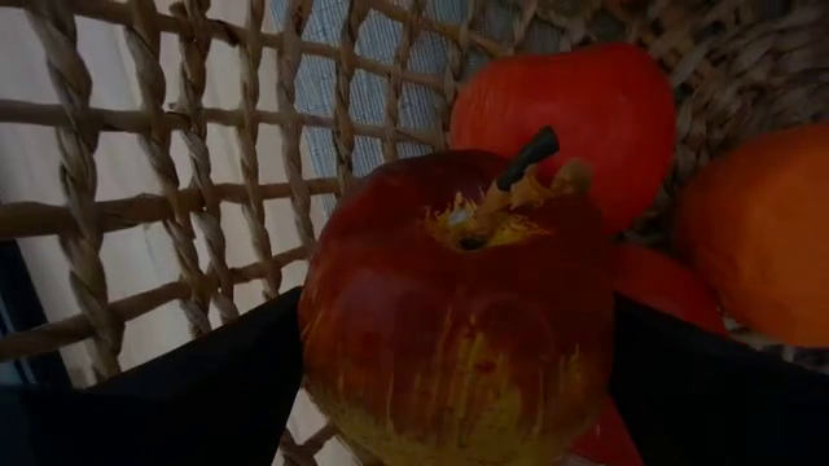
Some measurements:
**Determine the vector, in centimetres, from the camera's origin to the red apple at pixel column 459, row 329, with components along x right, y down, z forward.**
(0.8, 1.8, 8.1)

